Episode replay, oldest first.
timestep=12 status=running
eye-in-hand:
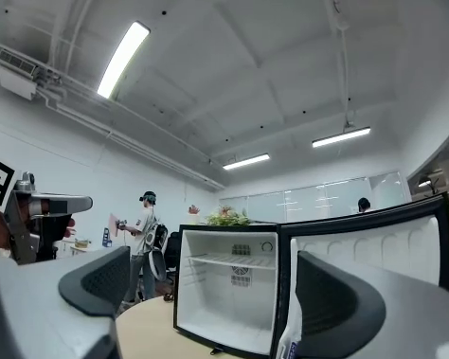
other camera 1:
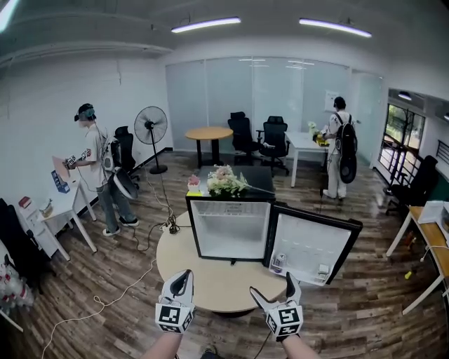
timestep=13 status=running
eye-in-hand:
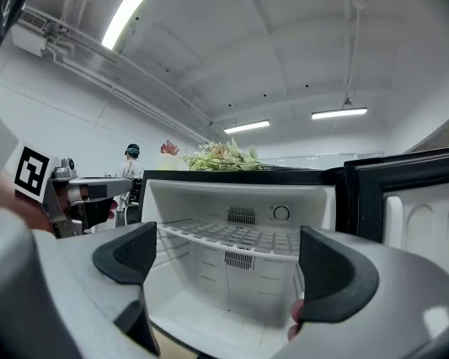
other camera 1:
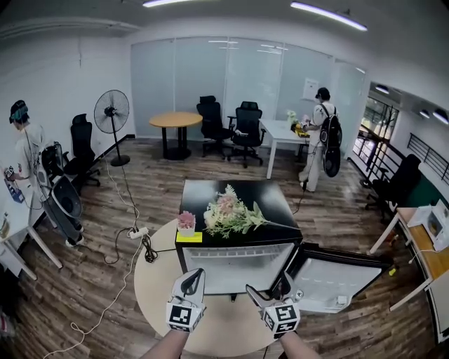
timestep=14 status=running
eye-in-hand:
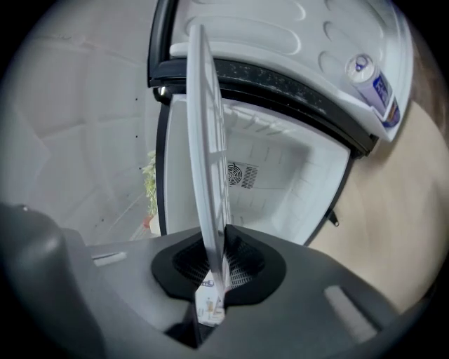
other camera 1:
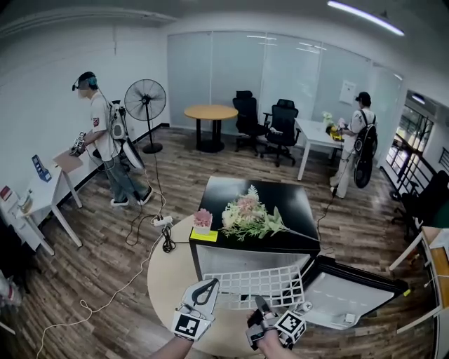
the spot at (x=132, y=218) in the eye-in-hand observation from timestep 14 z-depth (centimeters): 253
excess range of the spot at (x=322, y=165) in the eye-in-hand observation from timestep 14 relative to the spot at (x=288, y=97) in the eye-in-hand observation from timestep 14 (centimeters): 15
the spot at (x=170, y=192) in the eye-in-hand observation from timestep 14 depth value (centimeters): 23
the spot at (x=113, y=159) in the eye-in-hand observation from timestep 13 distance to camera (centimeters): 220
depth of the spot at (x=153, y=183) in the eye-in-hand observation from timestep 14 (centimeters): 25
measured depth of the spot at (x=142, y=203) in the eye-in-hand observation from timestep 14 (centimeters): 302
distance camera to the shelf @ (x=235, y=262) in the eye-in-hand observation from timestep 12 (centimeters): 50
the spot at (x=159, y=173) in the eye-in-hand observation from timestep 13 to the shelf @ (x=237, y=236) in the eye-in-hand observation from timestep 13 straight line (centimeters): 24
